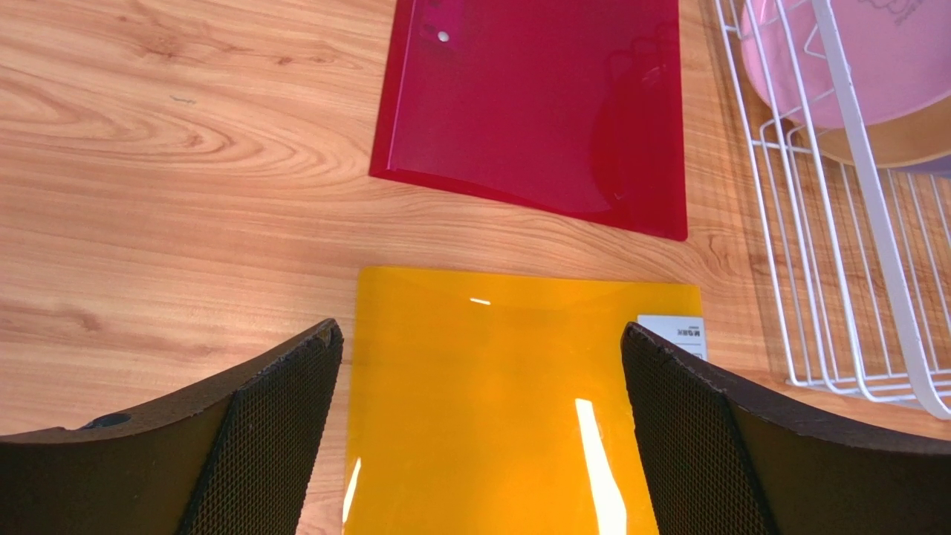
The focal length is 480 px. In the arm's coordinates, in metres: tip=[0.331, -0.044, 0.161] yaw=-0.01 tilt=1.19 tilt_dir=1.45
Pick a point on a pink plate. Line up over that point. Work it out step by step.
Pink plate: pixel (893, 30)
Where the gripper would land: (407, 375)
Gap right in the image ≈ 0.314 m
Gap up in the image ≈ 0.242 m
Image right, in the arm's axes = (cos(yaw), sin(yaw)) = (cos(-0.01), sin(-0.01)) = (1.000, -0.010)
Image up, in the arm's axes = (-sin(yaw), cos(yaw)) = (0.010, 1.000)
Move = gap right · image right + gap up · image up = 0.314 · (1.000, -0.010) + 0.242 · (0.010, 1.000) = (0.316, 0.239) m
Goal = tip + move = (0.331, -0.044) + (0.316, 0.239) = (0.647, 0.195) m
Length of the move = √(0.316² + 0.239²) = 0.396 m
Lined up to begin with (within 0.02 m)? 0.396 ≥ 0.02, so no
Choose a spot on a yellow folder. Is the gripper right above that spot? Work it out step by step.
Yellow folder: pixel (493, 446)
Where the gripper would land: (407, 375)
Gap right in the image ≈ 0.054 m
Gap up in the image ≈ -0.040 m
Image right, in the arm's axes = (cos(yaw), sin(yaw)) = (cos(-0.01), sin(-0.01)) = (1.000, -0.010)
Image up, in the arm's axes = (-sin(yaw), cos(yaw)) = (0.010, 1.000)
Move = gap right · image right + gap up · image up = 0.054 · (1.000, -0.010) + (-0.040) · (0.010, 1.000) = (0.054, -0.041) m
Goal = tip + move = (0.331, -0.044) + (0.054, -0.041) = (0.385, -0.085) m
Length of the move = √(0.054² + (-0.041)²) = 0.068 m
Lined up (within 0.02 m)? 0.068 ≥ 0.02, so no
